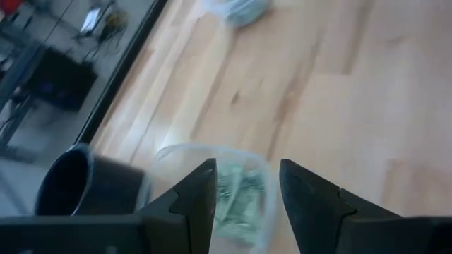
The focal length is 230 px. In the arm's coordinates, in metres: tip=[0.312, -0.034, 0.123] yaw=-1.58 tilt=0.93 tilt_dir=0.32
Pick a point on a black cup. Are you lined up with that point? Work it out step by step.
Black cup: at (70, 179)
Going straight down, the gripper lands at: (294, 211)
Error right in the image ≈ -0.262 m
Error up in the image ≈ 0.048 m
Image right, in the arm's axes = (cos(yaw), sin(yaw)) = (cos(-1.58), sin(-1.58)) = (-0.009, -1.000)
Image up, in the arm's axes = (-sin(yaw), cos(yaw)) = (1.000, -0.009)
Move = error right × image right + error up × image up = -0.262 × (-0.009, -1.000) + 0.048 × (1.000, -0.009) = (0.050, 0.262) m
Target = tip + move = (0.312, -0.034) + (0.050, 0.262) = (0.362, 0.228) m
Length of the move = √(0.050² + 0.262²) = 0.267 m
Lined up (within 0.02 m)? 0.267 ≥ 0.02, so no
